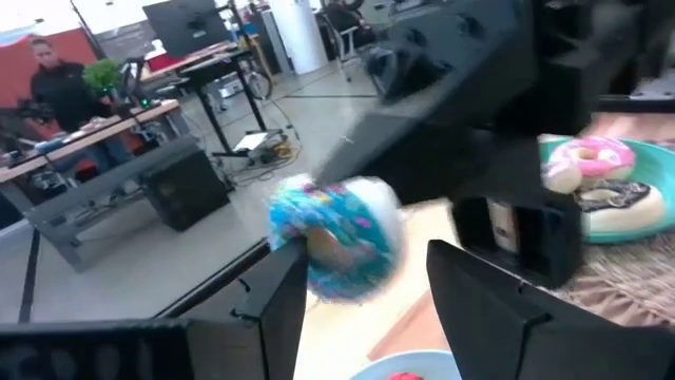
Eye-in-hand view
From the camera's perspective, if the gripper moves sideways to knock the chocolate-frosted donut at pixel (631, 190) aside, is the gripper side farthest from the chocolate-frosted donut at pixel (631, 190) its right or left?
left
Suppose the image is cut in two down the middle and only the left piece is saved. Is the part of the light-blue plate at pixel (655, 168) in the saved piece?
no
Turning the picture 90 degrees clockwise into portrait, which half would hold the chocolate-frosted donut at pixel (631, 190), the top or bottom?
bottom
